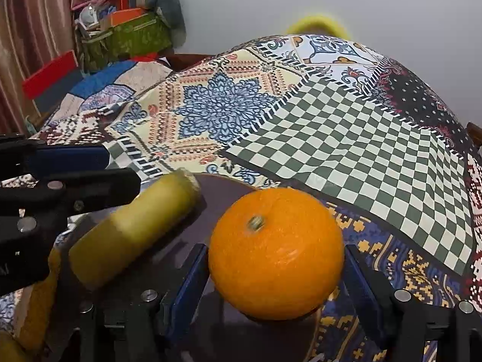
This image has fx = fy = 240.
| the plate at column 223, row 358/the patchwork cloth at column 356, row 152 farther from lens | patchwork cloth |
| true width of the orange at column 276, row 254 (m) | 0.061 |
| the orange at column 276, row 254 camera range (m) | 0.087 |
